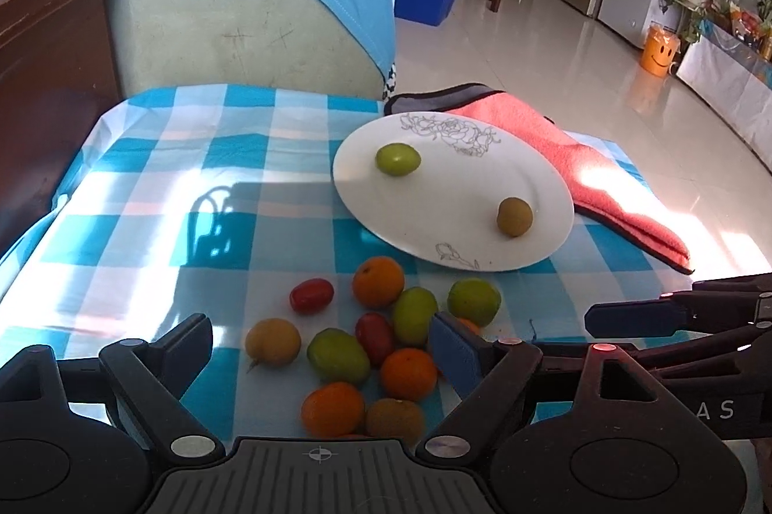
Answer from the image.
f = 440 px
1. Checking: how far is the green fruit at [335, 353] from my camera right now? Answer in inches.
~8.5 inches
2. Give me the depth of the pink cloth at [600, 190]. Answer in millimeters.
~335 millimeters
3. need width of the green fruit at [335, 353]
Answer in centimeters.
~2.7 centimeters
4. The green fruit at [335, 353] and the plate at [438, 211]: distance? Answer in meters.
~0.160 meters
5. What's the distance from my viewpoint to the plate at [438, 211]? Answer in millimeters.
~330 millimeters
